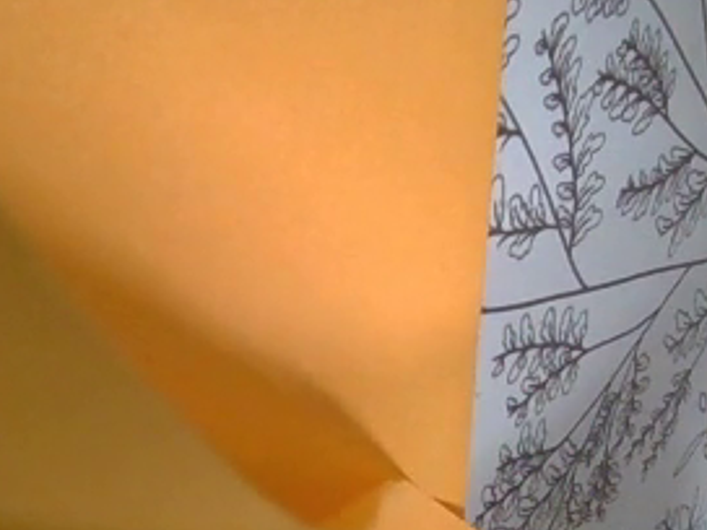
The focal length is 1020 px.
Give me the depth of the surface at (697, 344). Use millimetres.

About 149 millimetres.

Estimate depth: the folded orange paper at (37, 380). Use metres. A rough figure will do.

It's 0.06 metres away.

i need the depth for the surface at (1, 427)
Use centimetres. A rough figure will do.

Looks like 6 centimetres.

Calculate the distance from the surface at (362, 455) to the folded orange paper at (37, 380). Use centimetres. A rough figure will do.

Roughly 4 centimetres.

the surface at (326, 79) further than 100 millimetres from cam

No

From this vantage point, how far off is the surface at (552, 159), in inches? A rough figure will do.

Estimated at 4 inches.

